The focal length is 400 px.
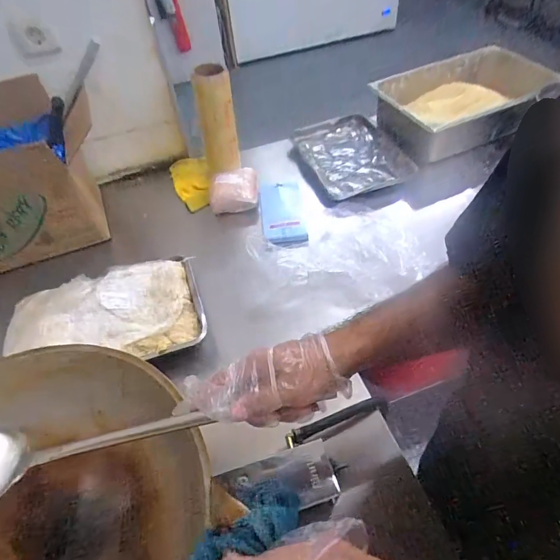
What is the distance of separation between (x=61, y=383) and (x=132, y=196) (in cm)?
69.3

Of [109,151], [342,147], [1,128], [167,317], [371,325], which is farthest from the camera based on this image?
[342,147]

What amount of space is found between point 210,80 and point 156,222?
389 mm

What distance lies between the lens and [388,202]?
42.22 inches

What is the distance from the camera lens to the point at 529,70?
1.232 metres

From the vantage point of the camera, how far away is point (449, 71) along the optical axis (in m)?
1.263

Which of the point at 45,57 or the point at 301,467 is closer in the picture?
the point at 301,467

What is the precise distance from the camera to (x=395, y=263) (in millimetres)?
881

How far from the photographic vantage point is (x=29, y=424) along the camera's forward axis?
53.1 cm

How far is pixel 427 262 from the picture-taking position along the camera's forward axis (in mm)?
829

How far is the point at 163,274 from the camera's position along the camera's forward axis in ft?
2.871

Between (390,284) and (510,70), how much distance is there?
3.037ft

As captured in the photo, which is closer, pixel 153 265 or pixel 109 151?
pixel 153 265

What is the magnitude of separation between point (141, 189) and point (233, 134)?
310 mm

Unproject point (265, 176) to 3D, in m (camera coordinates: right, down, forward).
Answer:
(-0.047, -0.339, 1.293)

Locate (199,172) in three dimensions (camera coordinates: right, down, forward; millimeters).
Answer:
(-240, -322, 1181)

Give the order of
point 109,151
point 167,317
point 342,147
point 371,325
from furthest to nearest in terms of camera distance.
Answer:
point 342,147 → point 109,151 → point 167,317 → point 371,325

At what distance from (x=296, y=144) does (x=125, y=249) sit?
0.612 meters

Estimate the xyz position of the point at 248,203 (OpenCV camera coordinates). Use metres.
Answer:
(-0.085, -0.208, 1.069)

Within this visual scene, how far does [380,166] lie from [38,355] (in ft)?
3.283

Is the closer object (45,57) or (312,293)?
(312,293)

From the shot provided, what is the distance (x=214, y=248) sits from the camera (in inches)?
41.48

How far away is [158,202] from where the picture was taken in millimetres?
1113
